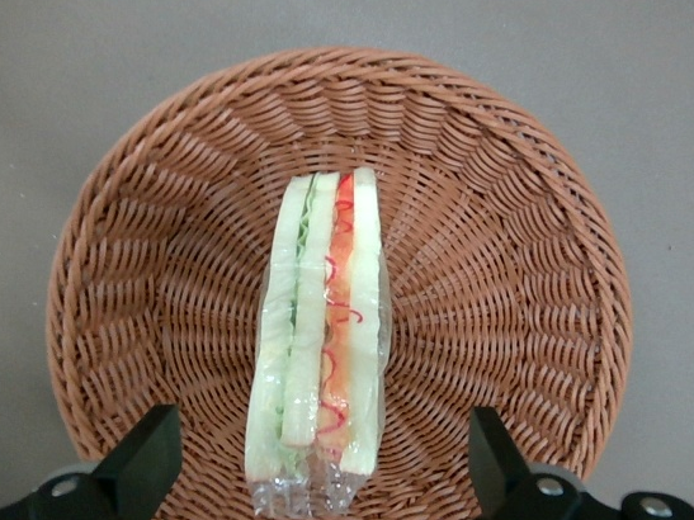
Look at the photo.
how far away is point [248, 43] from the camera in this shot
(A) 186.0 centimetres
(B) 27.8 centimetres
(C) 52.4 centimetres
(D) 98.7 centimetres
B
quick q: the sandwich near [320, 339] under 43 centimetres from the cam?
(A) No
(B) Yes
B
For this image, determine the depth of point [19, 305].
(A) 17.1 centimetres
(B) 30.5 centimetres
B
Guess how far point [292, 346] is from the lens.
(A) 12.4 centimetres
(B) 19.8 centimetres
B
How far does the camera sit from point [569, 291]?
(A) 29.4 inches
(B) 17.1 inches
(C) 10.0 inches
C
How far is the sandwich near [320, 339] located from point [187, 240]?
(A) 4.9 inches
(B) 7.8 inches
A
